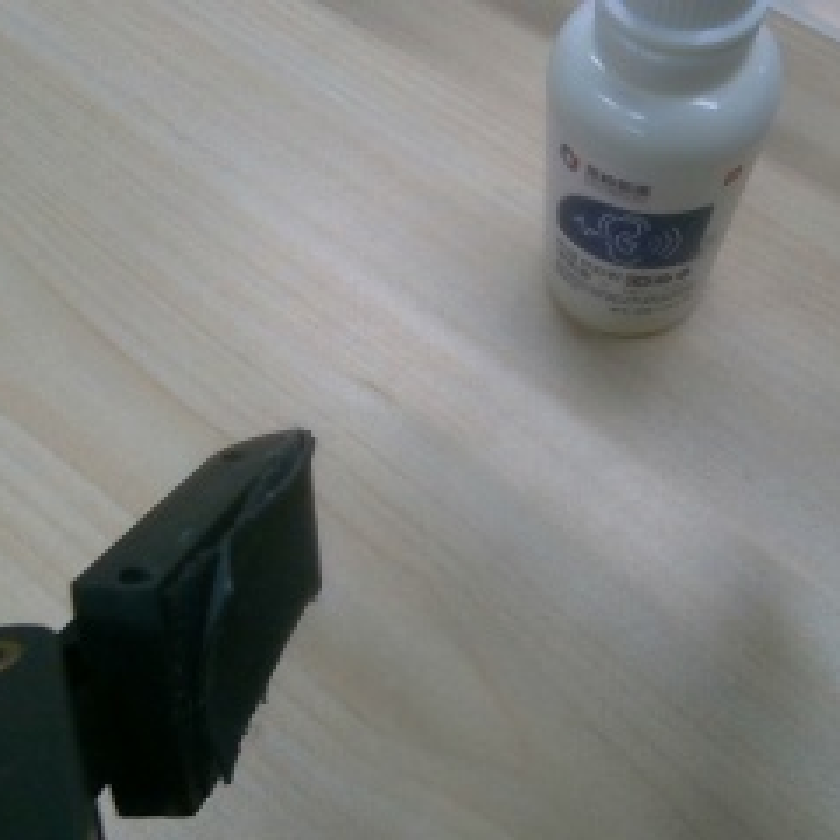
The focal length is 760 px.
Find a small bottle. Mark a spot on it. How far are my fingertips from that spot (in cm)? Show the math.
Where the fingertips would meet: pixel (587, 464), depth: about 11.2 cm
Small bottle: pixel (659, 166), depth: about 9.5 cm
Ahead = object depth - fingertip depth = 9.5 - 11.2 = -1.7 cm
Right of the fingertips: about 0.8 cm
Down from the fingertips: about -3.8 cm
Distance = sqrt(ahead^2 + right^2 + down^2) = sqrt((-1.7)^2 + 0.8^2 + (-3.8)^2) = 4.2 cm
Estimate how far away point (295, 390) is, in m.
0.138
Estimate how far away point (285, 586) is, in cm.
8.2
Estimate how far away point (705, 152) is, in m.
0.094
